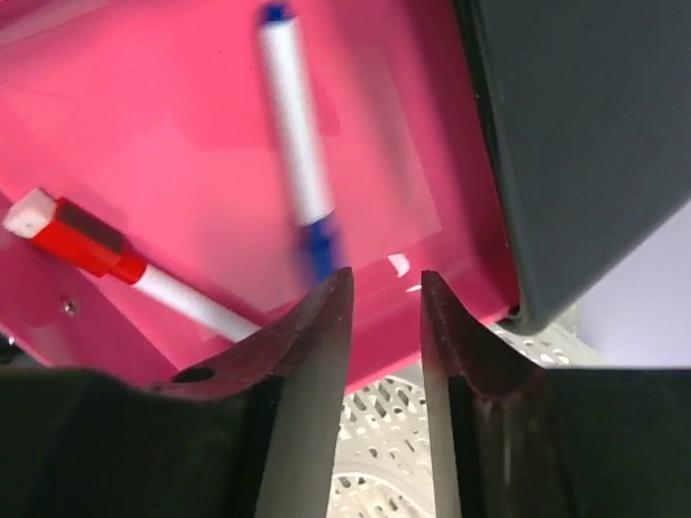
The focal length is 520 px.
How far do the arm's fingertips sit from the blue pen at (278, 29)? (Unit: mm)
78
